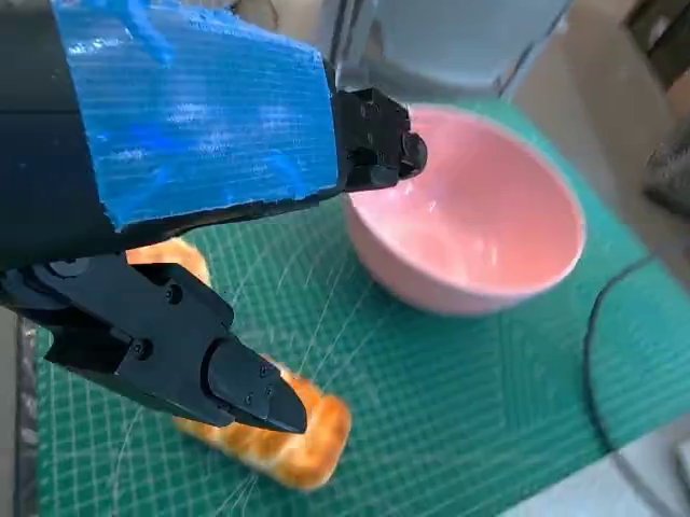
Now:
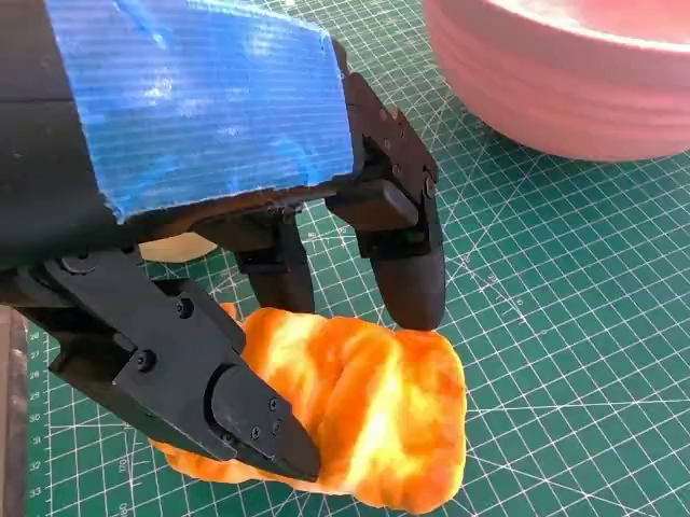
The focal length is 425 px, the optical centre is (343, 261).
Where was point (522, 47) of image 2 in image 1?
[389, 257]
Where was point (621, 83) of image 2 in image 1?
[433, 288]
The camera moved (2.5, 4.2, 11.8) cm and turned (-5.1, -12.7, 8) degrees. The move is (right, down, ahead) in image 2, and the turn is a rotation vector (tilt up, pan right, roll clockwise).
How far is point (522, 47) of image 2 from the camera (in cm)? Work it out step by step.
Match in image 1: (389, 257)
Lens distortion: small
Corrected for the turn = (389, 257) rotated by (5.1, 12.7, -8) degrees = (485, 204)
Parallax in y = 204 - 47 = 157 px
Pixels from centre = 204 - 261 = -57 px
Depth = (focal length * move down - pixels from centre * move ahead) / parallax = (425 * 4.2 - (-57) * 11.8) / 157 = (1785 - (-672.6)) / 157 = 2457.6 / 157 = 15.7 cm
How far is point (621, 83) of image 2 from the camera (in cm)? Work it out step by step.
Match in image 1: (433, 288)
Lens distortion: small
Corrected for the turn = (433, 288) rotated by (5.1, 12.7, -8) degrees = (538, 230)
Parallax in y = 230 - 83 = 147 px
Pixels from centre = 230 - 261 = -31 px
Depth = (focal length * move down - pixels from centre * move ahead) / parallax = (425 * 4.2 - (-31) * 11.8) / 147 = (1785 - (-365.8)) / 147 = 2150.8 / 147 = 14.6 cm
